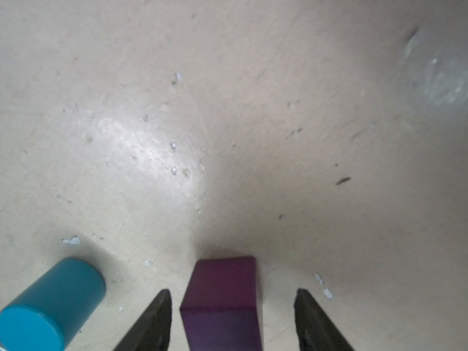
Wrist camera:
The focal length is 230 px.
[request] The arm must reach the purple cube @ x=220, y=305, starting from the teal cylinder @ x=40, y=321; which direction across the image is that, left or right?
[reply] Right
[request] Someone behind the camera is looking at the purple cube @ x=220, y=305. Which way should they turn their head to see the teal cylinder @ x=40, y=321, left or right?
[reply] Left
